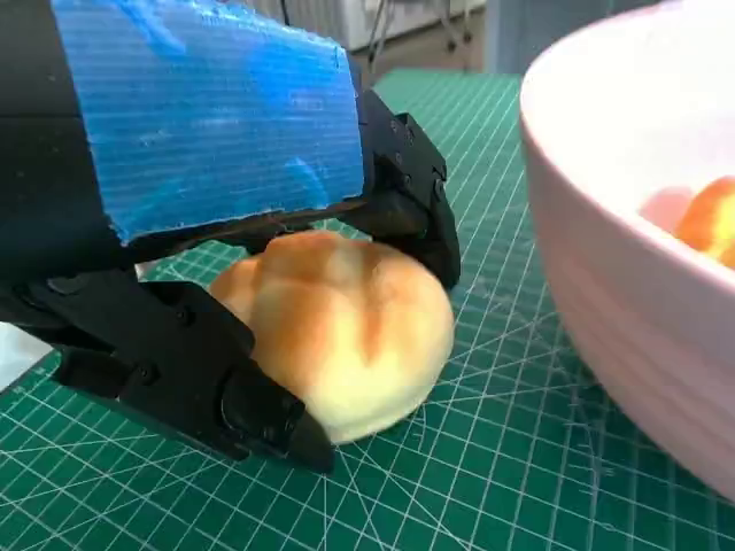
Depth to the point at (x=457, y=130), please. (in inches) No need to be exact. 12 inches
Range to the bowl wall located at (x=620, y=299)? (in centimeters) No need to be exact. 8 centimeters
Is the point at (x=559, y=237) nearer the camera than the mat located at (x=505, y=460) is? yes
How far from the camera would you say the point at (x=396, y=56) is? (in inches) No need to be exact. 104 inches
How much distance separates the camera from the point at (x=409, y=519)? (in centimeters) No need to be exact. 13 centimeters
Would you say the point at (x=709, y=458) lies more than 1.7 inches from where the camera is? yes
